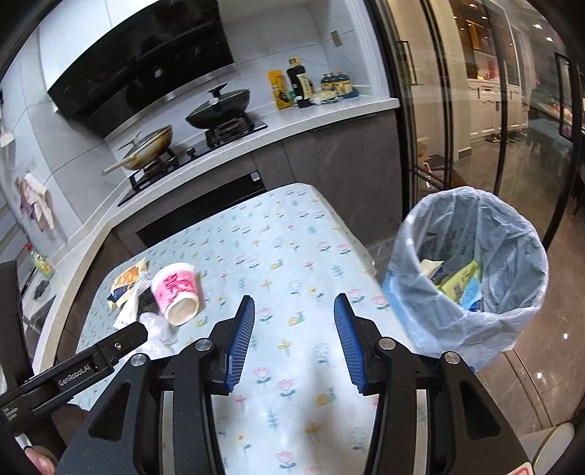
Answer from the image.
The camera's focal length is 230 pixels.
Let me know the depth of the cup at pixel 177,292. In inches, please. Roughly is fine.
Roughly 11 inches.
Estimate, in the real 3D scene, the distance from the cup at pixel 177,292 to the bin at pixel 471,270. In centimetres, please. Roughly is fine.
Around 51 centimetres, point to point.
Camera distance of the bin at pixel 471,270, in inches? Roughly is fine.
Approximately 13 inches.
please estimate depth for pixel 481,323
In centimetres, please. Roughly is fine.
Depth: 17 centimetres.
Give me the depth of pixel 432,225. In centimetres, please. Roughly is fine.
35 centimetres.
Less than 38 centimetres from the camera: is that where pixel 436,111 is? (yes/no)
no
